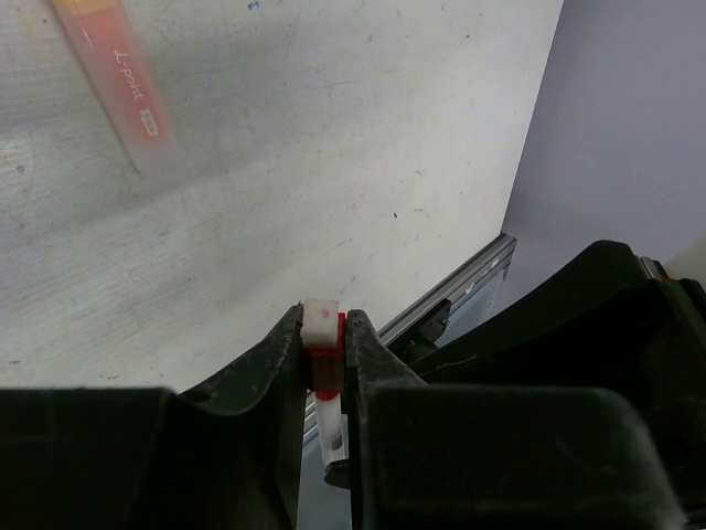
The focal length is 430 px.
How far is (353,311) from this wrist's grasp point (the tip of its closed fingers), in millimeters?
12

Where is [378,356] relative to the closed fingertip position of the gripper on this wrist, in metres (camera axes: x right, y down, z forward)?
(0.013, 0.003, -0.050)

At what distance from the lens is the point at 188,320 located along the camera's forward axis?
28.7 centimetres

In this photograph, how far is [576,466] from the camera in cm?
3.1

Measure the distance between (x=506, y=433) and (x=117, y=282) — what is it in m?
0.245

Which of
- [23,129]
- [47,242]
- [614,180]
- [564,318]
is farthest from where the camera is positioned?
[614,180]

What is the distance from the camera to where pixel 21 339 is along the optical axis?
0.697 feet

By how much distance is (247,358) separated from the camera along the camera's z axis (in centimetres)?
9.9

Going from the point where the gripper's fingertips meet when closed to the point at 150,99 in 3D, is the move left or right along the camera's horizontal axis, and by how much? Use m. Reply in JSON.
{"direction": "left", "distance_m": 0.085}

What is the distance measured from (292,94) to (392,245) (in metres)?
0.210

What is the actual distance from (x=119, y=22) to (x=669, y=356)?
227mm

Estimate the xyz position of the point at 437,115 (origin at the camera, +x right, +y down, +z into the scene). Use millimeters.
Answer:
(84, -140, 392)

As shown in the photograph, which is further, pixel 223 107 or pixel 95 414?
pixel 223 107

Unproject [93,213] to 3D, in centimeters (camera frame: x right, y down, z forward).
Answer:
(-12.3, -2.7, 21.0)

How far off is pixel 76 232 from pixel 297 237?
153 millimetres

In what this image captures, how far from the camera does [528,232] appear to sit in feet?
2.299

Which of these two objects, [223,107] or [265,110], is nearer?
[223,107]

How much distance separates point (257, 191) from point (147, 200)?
0.238 feet

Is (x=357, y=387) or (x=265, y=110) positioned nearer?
(x=357, y=387)

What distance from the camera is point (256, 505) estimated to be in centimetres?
7.1

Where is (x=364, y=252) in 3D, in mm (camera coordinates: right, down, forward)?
(19, -16, 409)

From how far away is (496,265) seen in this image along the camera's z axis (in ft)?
2.381

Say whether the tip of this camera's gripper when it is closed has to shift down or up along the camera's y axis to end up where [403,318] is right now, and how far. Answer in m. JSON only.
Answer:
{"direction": "down", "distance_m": 0.045}

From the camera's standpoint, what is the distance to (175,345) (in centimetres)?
28.9

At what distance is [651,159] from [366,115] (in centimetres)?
41.8

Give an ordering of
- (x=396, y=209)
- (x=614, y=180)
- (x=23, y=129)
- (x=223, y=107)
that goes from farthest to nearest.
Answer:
(x=614, y=180)
(x=396, y=209)
(x=223, y=107)
(x=23, y=129)

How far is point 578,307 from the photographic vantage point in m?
0.136
